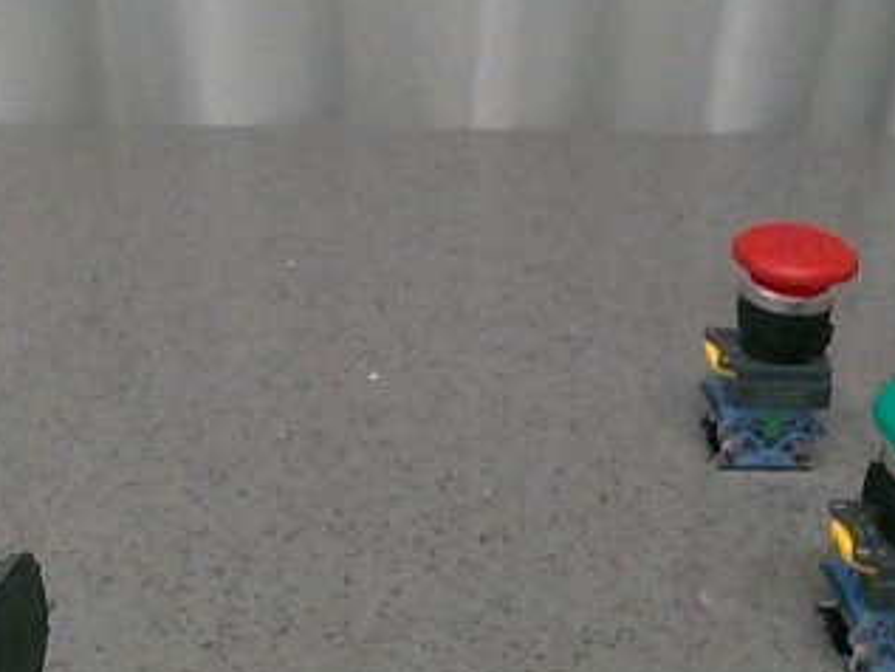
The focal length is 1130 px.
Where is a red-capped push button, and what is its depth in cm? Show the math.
Location: (789, 258)
Opposite edges: (738, 261), (856, 261)
Span in pixels = 856 - 738 = 118 px
Real span ≈ 3.5 cm
Depth = focal length × real span / span in pixels = 1130 × 3.5 / 118 = 33.5 cm
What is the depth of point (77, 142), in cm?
65.7
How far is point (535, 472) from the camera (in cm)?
37.0
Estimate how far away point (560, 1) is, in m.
0.643
